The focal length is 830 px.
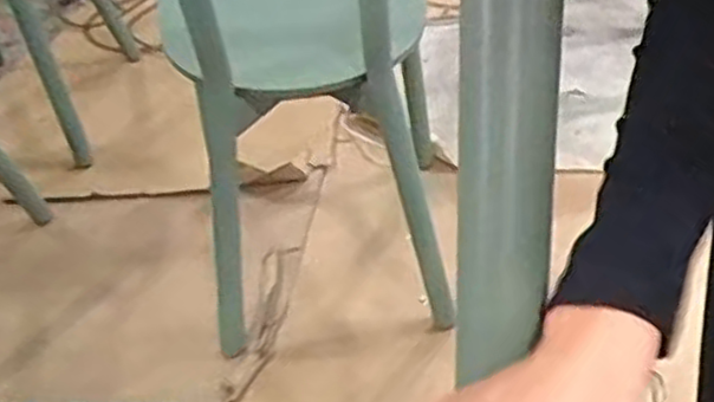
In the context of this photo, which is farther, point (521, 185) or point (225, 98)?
point (225, 98)

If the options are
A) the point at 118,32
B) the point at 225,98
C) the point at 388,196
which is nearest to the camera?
the point at 225,98

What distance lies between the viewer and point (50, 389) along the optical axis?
4.929 ft

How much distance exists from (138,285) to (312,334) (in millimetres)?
400

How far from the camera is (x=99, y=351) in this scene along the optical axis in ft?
5.139

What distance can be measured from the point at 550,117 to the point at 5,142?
2.206 metres

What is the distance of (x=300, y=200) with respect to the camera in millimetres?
1741

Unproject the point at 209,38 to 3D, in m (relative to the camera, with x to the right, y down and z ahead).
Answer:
(-0.191, -0.216, 1.158)

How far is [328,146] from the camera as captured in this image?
1894mm

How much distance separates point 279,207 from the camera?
5.631ft

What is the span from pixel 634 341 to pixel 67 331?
58.47 inches

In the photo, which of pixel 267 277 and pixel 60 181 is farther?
pixel 60 181

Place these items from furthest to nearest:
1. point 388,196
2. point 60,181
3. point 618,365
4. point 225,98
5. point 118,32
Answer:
point 118,32, point 60,181, point 388,196, point 225,98, point 618,365

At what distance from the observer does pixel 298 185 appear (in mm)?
1793

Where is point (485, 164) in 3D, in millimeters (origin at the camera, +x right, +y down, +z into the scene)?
(52, -15, 333)

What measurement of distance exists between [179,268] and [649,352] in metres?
1.453

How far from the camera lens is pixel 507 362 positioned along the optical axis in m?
0.340

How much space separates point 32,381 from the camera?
5.038ft

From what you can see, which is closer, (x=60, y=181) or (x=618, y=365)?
(x=618, y=365)

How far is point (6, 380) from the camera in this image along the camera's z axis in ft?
5.074

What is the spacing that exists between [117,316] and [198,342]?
0.210m

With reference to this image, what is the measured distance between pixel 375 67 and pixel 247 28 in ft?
0.917

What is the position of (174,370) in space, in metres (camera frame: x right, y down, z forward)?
(-0.304, 0.289, 1.467)
